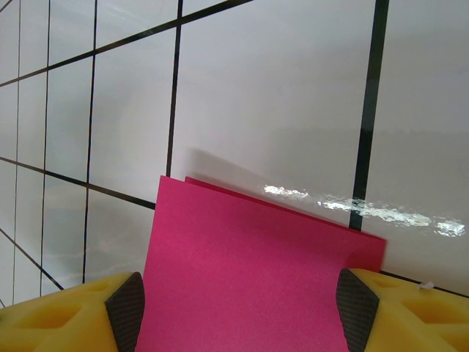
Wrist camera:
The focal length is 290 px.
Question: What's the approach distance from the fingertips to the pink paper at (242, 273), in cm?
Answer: 1.8 cm.

